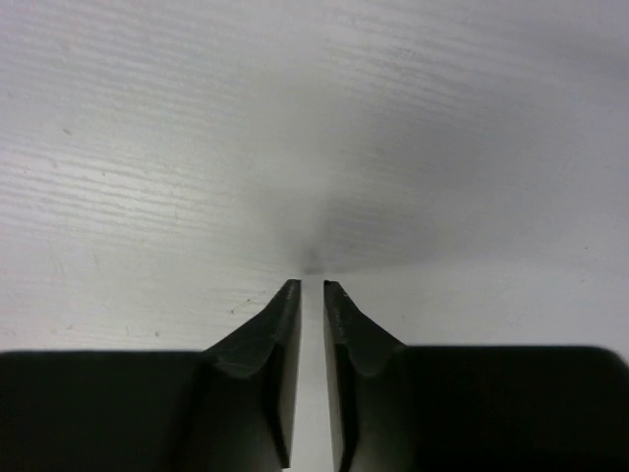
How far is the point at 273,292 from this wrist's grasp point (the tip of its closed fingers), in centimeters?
2.1

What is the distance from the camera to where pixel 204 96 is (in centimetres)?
12.1

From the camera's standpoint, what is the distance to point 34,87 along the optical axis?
117 millimetres

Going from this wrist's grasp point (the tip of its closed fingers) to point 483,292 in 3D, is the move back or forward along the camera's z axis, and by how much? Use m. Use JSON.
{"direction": "forward", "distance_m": 0.020}

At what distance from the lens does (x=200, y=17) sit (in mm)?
111

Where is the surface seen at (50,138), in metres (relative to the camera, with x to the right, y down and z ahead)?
(-0.085, -0.031, 0.125)

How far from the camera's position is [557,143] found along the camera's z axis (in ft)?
0.446

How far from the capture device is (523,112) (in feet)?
0.426

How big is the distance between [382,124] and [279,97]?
3.5 cm

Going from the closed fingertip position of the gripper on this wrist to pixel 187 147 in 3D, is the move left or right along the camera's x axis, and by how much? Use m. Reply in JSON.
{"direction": "left", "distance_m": 0.041}

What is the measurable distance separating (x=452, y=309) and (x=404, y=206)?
5.9 centimetres

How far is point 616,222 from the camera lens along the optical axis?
0.507ft

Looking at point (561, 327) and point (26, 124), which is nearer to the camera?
point (26, 124)

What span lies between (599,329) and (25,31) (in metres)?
0.256

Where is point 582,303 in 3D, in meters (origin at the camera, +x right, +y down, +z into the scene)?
(0.124, 0.032, 0.176)

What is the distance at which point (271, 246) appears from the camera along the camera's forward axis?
0.151 meters

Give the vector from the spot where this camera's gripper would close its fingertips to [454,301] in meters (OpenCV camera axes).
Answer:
(0.063, 0.009, 0.021)

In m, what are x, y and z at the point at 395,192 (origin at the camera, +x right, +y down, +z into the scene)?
(0.031, -0.015, 0.142)

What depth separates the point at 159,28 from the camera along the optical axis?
0.365 feet

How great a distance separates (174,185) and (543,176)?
0.134 metres

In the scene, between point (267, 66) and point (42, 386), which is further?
point (267, 66)

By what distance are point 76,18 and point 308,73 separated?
0.068 metres

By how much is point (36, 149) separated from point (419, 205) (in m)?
0.134

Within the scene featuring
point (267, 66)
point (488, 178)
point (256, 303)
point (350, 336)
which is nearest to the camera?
point (350, 336)

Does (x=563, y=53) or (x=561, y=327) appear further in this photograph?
(x=561, y=327)

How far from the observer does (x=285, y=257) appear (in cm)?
15.3

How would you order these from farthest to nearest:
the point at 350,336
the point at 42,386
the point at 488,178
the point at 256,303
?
1. the point at 256,303
2. the point at 488,178
3. the point at 350,336
4. the point at 42,386
